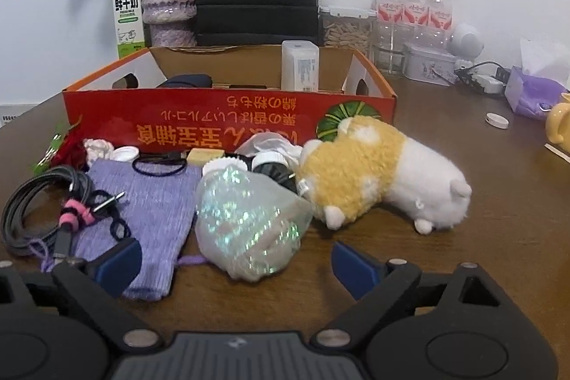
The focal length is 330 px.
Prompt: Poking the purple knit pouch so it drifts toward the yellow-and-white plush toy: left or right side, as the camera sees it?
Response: left

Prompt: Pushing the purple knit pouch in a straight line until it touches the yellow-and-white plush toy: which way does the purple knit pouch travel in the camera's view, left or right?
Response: right

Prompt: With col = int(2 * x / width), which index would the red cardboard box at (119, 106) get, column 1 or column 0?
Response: column 0

